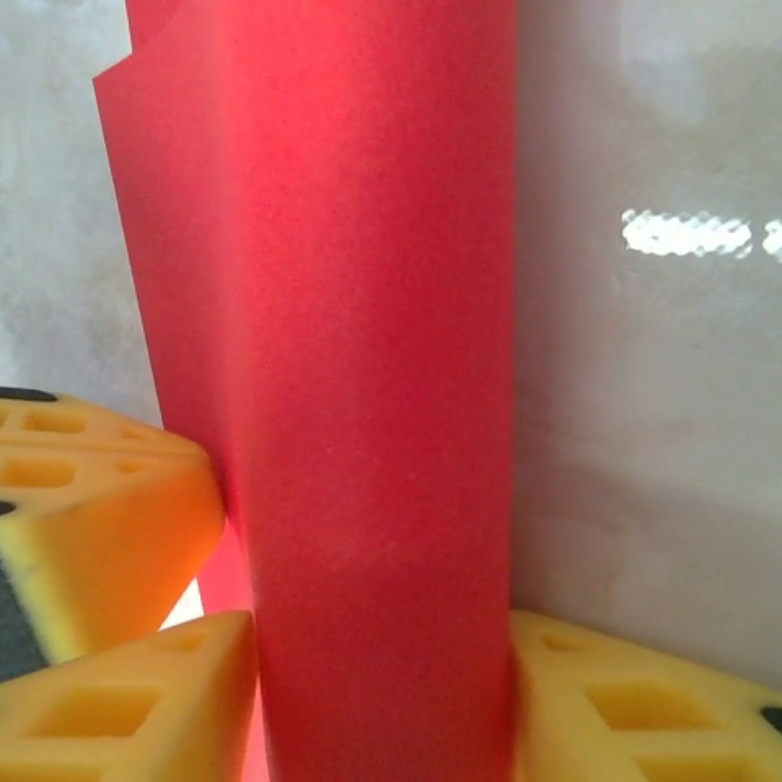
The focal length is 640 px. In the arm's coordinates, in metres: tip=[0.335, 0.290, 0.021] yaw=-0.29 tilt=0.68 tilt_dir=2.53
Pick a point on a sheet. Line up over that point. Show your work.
Sheet: at (370, 326)
Going straight down, the gripper lands at: (374, 639)
Gap right in the picture ≈ 0.011 m
Gap up in the picture ≈ 0.048 m
Picture right, in the arm's axes = (cos(yaw), sin(yaw)) = (cos(-0.29), sin(-0.29)) = (0.958, -0.286)
Picture up, in the arm's axes = (-sin(yaw), cos(yaw)) = (0.286, 0.958)
Move = gap right · picture right + gap up · picture up = 0.011 · (0.958, -0.286) + 0.048 · (0.286, 0.958) = (0.024, 0.043) m
Goal = tip + move = (0.335, 0.290) + (0.024, 0.043) = (0.359, 0.333) m
Distance to move = √(0.024² + 0.043²) = 0.049 m
Already lined up (within 0.02 m)? 0.049 ≥ 0.02, so no
